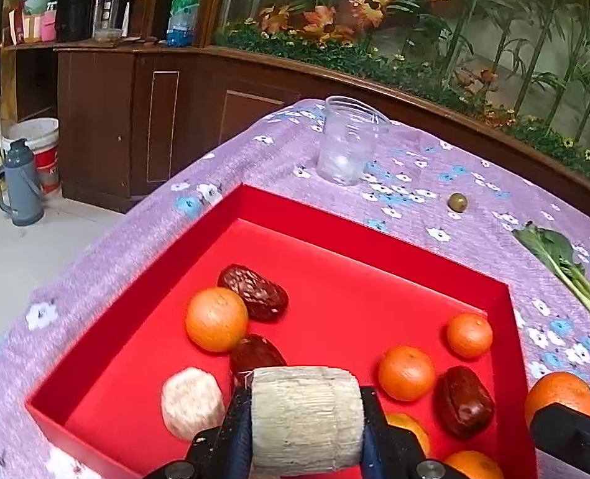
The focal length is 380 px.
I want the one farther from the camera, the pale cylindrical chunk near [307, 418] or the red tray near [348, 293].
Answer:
The more distant is the red tray.
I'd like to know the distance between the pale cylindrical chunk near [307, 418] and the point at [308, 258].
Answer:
~205 millimeters
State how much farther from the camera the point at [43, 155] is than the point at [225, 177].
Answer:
1064 millimeters.
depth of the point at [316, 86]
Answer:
Somewhere near 1286 millimeters.
